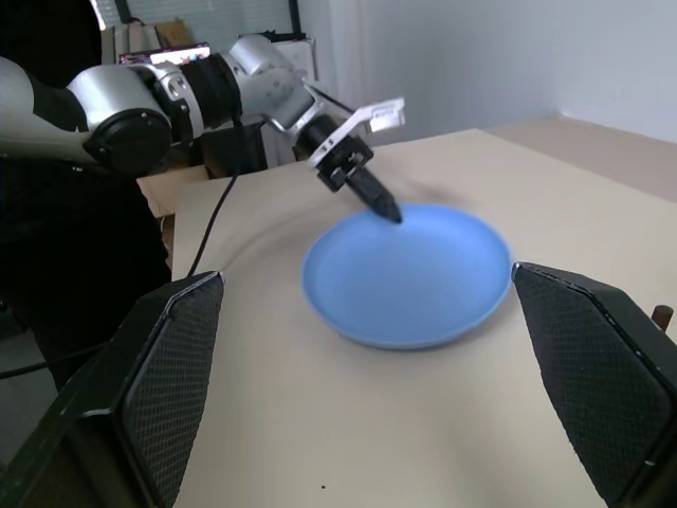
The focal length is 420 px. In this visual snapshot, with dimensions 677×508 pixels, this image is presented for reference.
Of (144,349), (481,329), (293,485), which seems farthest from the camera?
(481,329)

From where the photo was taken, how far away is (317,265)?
1.401 feet

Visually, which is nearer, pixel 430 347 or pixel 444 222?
pixel 430 347

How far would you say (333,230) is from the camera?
46.0 cm

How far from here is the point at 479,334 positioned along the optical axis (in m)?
0.326

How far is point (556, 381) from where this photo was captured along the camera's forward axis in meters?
0.083

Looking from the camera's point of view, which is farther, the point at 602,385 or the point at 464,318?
the point at 464,318

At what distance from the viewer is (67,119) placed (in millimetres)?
312

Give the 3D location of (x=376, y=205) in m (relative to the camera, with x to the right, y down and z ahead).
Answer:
(0.048, -0.054, 0.454)

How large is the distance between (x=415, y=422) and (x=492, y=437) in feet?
0.155

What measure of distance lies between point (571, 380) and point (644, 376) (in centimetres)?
1.9

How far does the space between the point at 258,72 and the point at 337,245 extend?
190mm

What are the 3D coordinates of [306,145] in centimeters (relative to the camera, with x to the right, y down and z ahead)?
(-2.8, -11.9, 44.7)

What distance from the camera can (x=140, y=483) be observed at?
6.1cm

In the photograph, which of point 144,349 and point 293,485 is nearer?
point 144,349

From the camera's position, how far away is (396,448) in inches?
9.99

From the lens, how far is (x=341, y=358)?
32.1 cm

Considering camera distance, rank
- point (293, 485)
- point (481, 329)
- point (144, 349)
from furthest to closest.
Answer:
point (481, 329)
point (293, 485)
point (144, 349)

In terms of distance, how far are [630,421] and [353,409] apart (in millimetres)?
234

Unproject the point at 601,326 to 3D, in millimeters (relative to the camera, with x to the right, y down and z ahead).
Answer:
(46, 12, 70)

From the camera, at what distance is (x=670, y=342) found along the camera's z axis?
63 millimetres

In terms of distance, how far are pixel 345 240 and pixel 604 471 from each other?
15.46 inches

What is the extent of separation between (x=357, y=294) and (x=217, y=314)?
0.295 m
